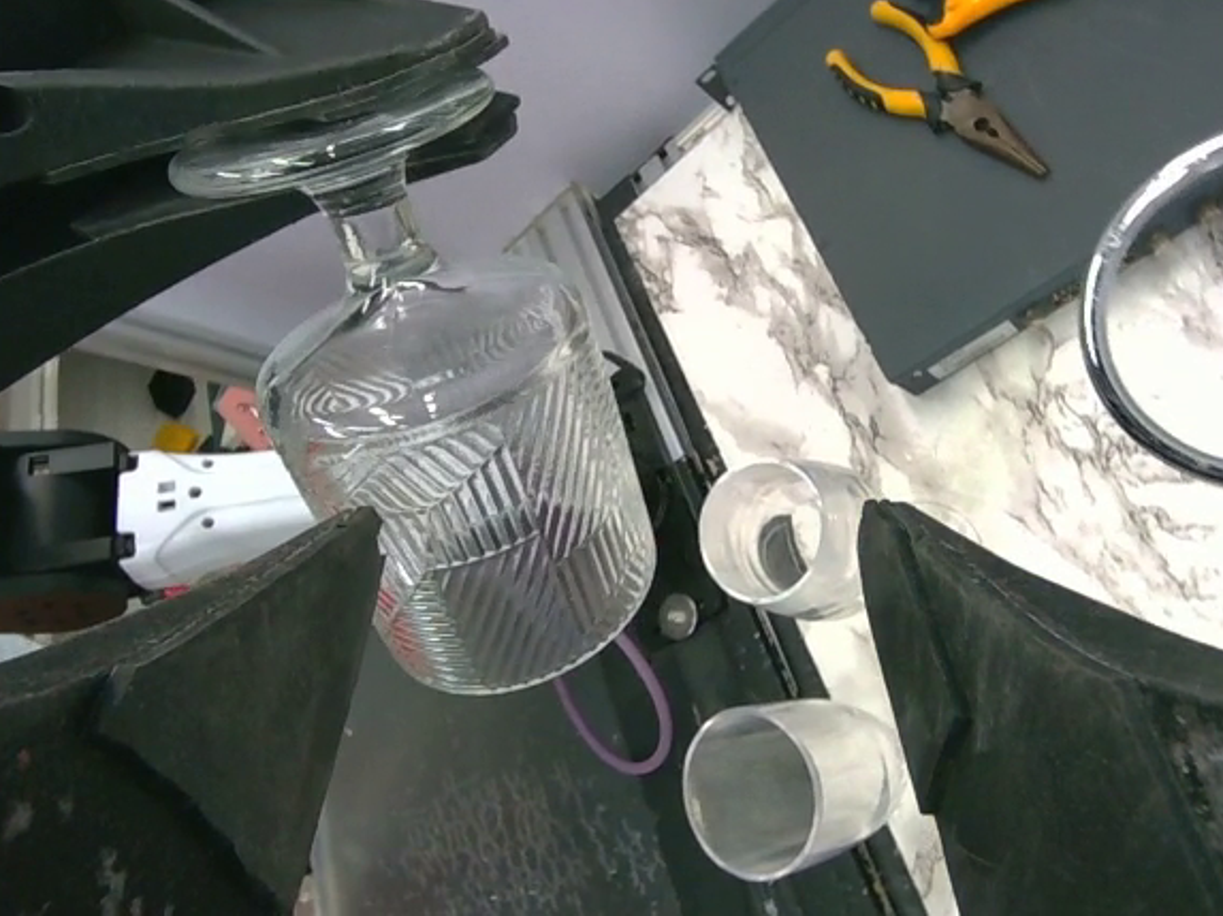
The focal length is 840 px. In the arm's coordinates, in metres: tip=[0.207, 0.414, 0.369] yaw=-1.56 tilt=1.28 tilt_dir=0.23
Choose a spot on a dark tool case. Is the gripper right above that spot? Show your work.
Dark tool case: pixel (1132, 62)
Where the gripper would land: (1068, 635)
Error right in the image: about 0.086 m
Error up in the image: about 0.271 m
Image right, in the arm's axes = (cos(yaw), sin(yaw)) = (cos(-1.56), sin(-1.56)) = (0.011, -1.000)
Image up, in the arm's axes = (-sin(yaw), cos(yaw)) = (1.000, 0.011)
Move = error right * image right + error up * image up = 0.086 * (0.011, -1.000) + 0.271 * (1.000, 0.011) = (0.272, -0.083) m
New position = tip + move = (0.207, 0.414) + (0.272, -0.083) = (0.479, 0.331) m
Distance to move = sqrt(0.272^2 + (-0.083)^2) = 0.284 m
Lined up (within 0.02 m)? 0.284 >= 0.02, so no
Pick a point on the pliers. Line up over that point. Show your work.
Pliers: pixel (957, 105)
Where the gripper would land: (1068, 635)
Error right in the image: about 0.002 m
Error up in the image: about 0.279 m
Image right, in the arm's axes = (cos(yaw), sin(yaw)) = (cos(-1.56), sin(-1.56)) = (0.011, -1.000)
Image up, in the arm's axes = (-sin(yaw), cos(yaw)) = (1.000, 0.011)
Move = error right * image right + error up * image up = 0.002 * (0.011, -1.000) + 0.279 * (1.000, 0.011) = (0.279, 0.001) m
New position = tip + move = (0.207, 0.414) + (0.279, 0.001) = (0.486, 0.415) m
Distance to move = sqrt(0.279^2 + 0.001^2) = 0.279 m
Lined up before the move (within 0.02 m)? 0.279 >= 0.02, so no
